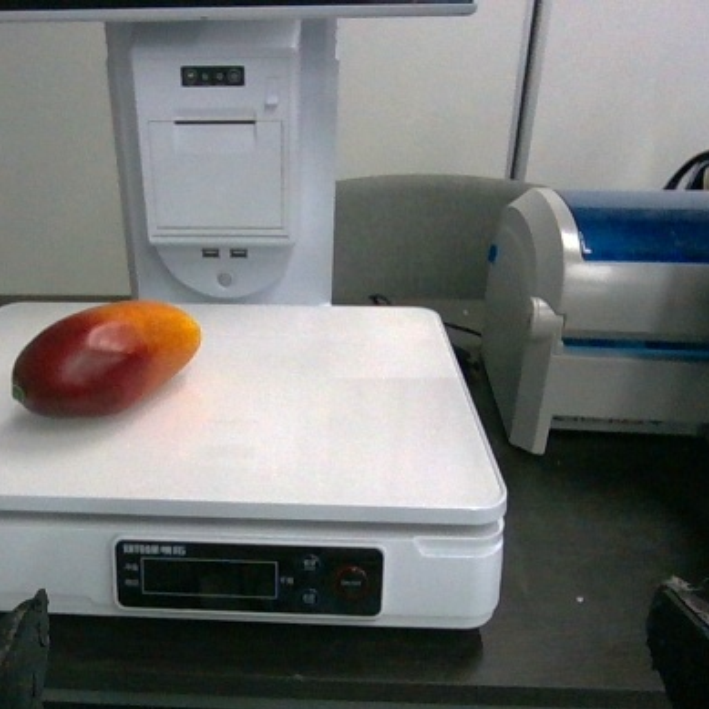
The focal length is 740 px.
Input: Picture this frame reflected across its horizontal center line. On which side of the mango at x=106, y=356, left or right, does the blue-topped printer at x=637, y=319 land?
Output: right
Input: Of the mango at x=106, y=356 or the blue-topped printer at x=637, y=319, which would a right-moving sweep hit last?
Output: the blue-topped printer
